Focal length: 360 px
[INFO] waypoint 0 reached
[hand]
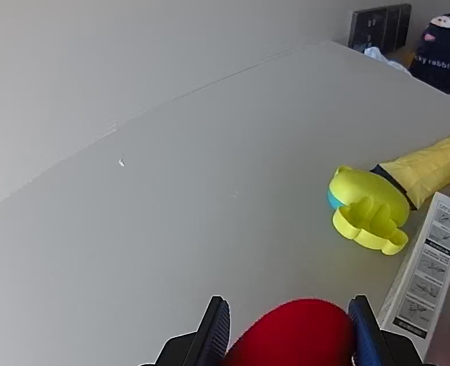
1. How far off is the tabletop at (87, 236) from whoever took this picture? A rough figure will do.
23cm.
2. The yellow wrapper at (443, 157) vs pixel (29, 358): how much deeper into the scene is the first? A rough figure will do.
6cm.
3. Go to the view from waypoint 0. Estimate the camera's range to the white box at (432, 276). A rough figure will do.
16cm.
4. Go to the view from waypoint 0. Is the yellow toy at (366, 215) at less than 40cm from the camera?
Yes.
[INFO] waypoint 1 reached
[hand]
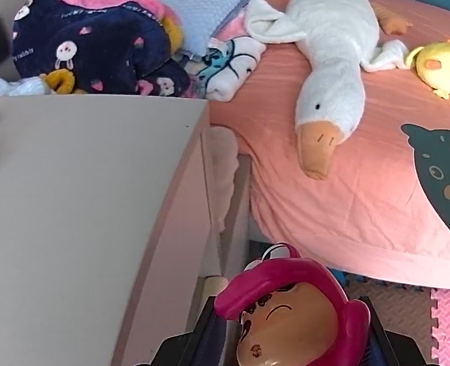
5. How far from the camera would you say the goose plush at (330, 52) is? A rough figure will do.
77cm.
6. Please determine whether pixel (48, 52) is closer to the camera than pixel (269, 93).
Yes.
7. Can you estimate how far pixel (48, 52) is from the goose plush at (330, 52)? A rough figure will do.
60cm.
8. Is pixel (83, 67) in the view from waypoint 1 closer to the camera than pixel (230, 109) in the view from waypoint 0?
No.
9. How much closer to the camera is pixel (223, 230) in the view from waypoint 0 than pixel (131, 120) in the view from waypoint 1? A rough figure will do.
8cm.
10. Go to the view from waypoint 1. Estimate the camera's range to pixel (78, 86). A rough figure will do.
51cm.
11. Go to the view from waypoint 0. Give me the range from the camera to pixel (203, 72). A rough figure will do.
35cm.
